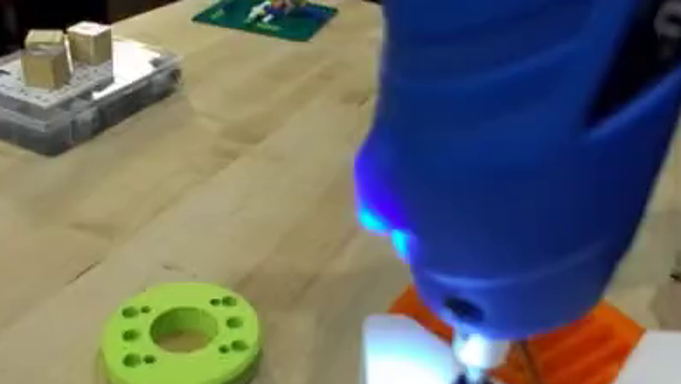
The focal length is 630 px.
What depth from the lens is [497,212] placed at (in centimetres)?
11.2

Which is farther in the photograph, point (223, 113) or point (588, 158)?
point (223, 113)

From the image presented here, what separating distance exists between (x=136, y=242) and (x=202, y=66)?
33.7 centimetres

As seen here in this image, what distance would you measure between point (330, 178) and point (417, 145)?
1.450ft

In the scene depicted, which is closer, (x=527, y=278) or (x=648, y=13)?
(x=648, y=13)

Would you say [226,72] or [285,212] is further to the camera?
[226,72]

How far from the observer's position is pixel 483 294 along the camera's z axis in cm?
12.5

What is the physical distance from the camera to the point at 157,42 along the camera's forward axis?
2.580 ft

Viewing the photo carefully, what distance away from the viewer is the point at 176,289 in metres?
0.385

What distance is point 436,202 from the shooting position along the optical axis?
0.116 metres

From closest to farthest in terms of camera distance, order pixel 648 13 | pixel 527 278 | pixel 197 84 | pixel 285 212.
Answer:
pixel 648 13
pixel 527 278
pixel 285 212
pixel 197 84

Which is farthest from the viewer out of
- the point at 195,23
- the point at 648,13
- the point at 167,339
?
the point at 195,23

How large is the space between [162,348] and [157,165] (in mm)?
218

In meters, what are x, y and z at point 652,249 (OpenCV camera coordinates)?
(0.252, 0.047, 0.512)

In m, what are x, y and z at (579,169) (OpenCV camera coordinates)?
(0.039, -0.004, 0.105)

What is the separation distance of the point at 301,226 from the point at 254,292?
0.085 metres

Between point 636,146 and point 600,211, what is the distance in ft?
0.042

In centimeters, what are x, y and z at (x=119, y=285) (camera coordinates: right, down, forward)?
(-14.6, 6.2, 41.2)

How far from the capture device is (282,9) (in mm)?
927

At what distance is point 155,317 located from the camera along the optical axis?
1.191 feet

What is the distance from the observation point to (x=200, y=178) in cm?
53.3

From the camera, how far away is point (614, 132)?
0.102 metres
